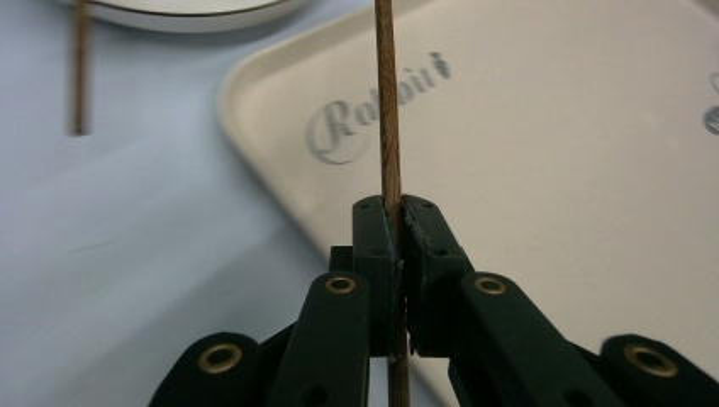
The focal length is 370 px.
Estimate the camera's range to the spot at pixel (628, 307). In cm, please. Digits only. 17.2
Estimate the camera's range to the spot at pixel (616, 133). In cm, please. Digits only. 22.0
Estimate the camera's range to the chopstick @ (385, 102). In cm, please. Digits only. 11.5
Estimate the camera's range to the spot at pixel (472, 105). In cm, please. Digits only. 20.8
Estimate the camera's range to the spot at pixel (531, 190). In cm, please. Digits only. 19.0
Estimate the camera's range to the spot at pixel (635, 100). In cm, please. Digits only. 23.6
